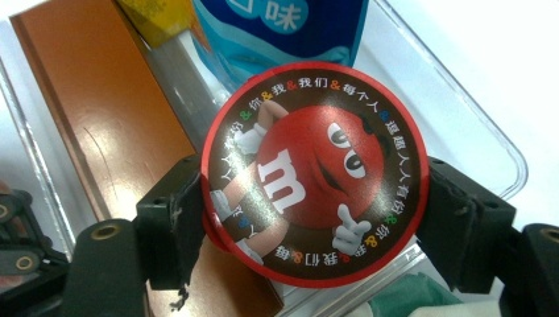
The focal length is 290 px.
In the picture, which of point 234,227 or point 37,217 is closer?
point 234,227

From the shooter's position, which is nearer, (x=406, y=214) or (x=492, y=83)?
(x=406, y=214)

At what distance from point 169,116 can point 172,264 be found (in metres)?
0.078

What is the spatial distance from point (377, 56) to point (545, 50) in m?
0.123

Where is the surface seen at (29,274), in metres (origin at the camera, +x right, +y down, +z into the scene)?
(-0.099, 0.046, 0.113)

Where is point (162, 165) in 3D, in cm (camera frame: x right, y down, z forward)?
(-4.9, 0.3, 12.1)

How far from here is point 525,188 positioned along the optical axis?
18.1 centimetres

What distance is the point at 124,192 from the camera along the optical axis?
11.8 centimetres

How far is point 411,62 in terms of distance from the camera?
206mm

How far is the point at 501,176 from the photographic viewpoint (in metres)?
0.183

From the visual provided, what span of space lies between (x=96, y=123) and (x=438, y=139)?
197 millimetres

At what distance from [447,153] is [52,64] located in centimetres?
22.8

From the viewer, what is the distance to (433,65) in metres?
0.206

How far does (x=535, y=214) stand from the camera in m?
0.177

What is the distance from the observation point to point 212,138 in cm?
8.3

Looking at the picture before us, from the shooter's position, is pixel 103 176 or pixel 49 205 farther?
pixel 49 205

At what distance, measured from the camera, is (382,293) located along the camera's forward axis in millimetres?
149

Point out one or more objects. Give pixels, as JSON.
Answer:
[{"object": "clear tray", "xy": [487, 141]}]
